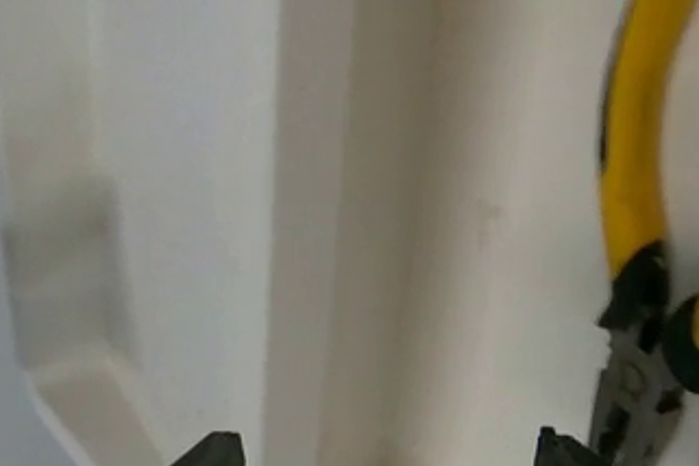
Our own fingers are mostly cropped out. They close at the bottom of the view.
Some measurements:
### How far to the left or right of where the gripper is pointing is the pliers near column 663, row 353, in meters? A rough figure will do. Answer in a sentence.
Taken left-right from the claw, the pliers near column 663, row 353 is located 0.07 m to the right.

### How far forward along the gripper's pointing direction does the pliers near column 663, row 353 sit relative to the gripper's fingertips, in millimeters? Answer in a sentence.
In the pointing direction, the distance still to close between the jaws and the pliers near column 663, row 353 is 62 mm.

